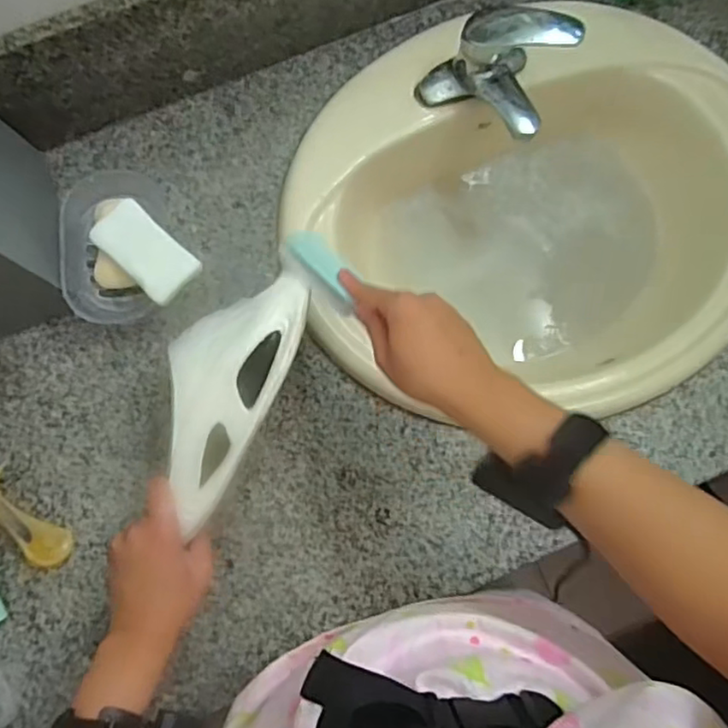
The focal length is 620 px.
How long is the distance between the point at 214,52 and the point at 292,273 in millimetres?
277

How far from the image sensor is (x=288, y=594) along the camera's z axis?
585 mm

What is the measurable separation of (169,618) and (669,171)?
66.5 centimetres

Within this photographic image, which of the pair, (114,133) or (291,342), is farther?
(114,133)

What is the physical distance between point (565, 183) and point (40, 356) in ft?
1.98

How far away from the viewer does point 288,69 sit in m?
0.68

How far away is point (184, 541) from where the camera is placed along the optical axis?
499 mm

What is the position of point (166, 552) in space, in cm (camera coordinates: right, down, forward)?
(-15.4, 14.5, 47.9)

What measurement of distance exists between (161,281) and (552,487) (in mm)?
379

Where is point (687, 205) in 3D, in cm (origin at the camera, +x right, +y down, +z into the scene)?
(34.6, -17.1, 68.3)

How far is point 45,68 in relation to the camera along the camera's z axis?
1.798 ft

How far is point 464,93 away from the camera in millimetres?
653

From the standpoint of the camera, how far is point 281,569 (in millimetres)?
588

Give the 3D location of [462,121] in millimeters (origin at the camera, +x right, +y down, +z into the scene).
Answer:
(106, -267, 684)

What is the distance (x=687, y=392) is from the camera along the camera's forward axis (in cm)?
63.1

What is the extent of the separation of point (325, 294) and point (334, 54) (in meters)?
0.33

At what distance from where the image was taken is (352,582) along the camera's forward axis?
1.939 ft

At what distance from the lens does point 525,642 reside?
435 millimetres

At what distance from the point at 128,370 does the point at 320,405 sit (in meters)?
0.20

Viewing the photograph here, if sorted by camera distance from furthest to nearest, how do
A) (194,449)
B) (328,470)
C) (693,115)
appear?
(693,115) → (328,470) → (194,449)

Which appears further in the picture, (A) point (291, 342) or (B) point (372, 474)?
(B) point (372, 474)

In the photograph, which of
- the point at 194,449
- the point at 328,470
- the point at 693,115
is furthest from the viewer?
the point at 693,115

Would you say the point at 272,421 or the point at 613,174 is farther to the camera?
the point at 613,174
